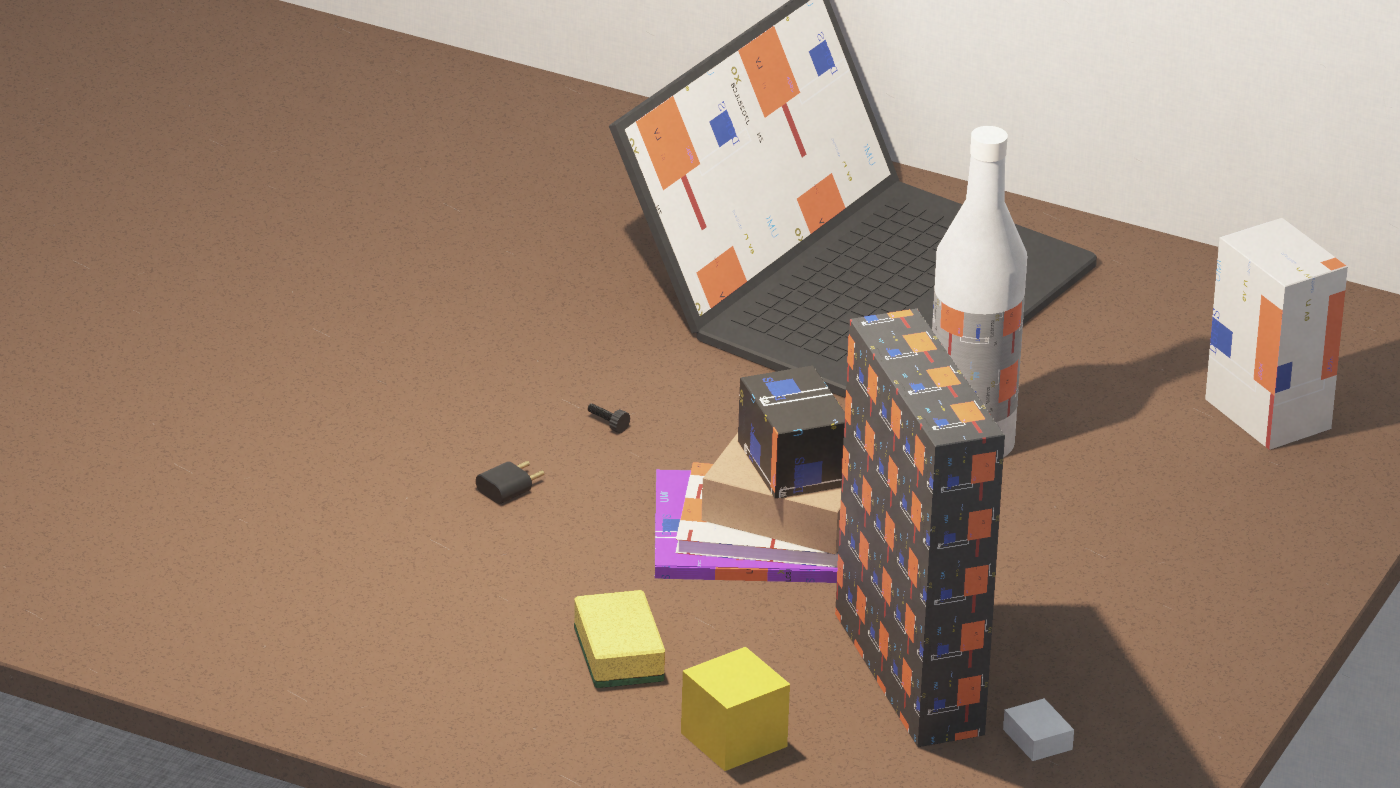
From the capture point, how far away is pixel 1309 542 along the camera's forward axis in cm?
491.1

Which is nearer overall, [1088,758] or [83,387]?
[1088,758]

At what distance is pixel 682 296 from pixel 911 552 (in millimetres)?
611

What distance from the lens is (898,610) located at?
464.3 cm

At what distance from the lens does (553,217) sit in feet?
17.456

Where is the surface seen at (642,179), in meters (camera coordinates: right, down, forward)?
(-0.050, -0.186, 5.110)

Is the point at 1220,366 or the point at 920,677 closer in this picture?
the point at 920,677

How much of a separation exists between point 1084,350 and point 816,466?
0.430m

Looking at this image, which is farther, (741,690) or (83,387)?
(83,387)

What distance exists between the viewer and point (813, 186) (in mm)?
5279

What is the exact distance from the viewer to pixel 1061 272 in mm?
5242

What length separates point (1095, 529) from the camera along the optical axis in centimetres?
491.8

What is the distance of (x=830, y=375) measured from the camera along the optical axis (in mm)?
5087

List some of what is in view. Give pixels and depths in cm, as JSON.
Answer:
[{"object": "cube", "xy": [735, 708], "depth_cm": 459.0}, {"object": "box", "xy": [918, 526], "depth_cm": 456.4}]

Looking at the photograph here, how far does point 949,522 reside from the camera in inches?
178.75

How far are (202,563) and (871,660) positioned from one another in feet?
1.848

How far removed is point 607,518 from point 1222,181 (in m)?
0.718

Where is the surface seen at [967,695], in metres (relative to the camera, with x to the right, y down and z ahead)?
(0.211, 0.238, 4.638)
